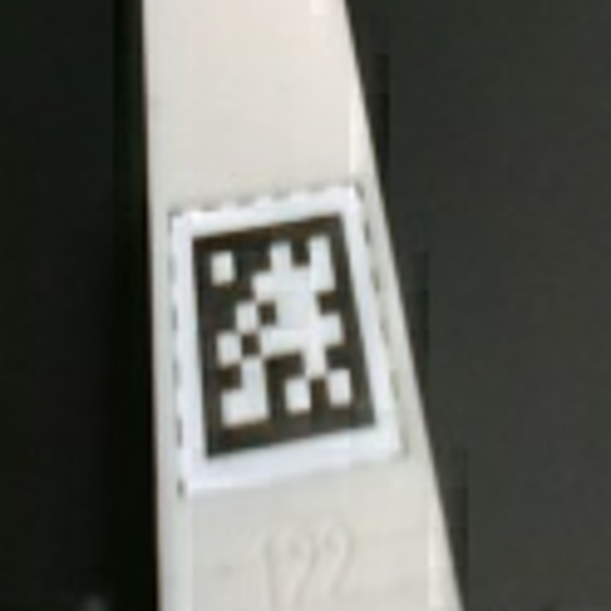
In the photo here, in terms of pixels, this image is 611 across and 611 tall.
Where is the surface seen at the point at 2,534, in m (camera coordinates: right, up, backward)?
(-0.045, -0.019, -0.115)

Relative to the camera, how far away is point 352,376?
0.09 m

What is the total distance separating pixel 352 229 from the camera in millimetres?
100

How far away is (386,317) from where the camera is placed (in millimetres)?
95

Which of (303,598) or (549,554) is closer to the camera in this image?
(303,598)

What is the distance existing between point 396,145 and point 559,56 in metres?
0.04

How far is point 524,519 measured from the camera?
12.1 centimetres

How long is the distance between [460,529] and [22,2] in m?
0.11

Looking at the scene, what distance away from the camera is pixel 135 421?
0.407 ft

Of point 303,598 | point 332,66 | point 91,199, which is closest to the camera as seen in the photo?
point 303,598

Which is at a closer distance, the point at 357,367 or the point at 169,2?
the point at 357,367

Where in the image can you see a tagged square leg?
(303, 234)

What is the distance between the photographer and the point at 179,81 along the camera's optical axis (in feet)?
0.36

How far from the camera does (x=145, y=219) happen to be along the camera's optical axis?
0.14 meters

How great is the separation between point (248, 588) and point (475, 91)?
0.10 m

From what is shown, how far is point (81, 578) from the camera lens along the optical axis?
0.11 m

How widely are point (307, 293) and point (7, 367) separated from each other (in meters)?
0.06

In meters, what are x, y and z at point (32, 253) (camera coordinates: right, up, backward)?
(-0.049, 0.005, -0.137)
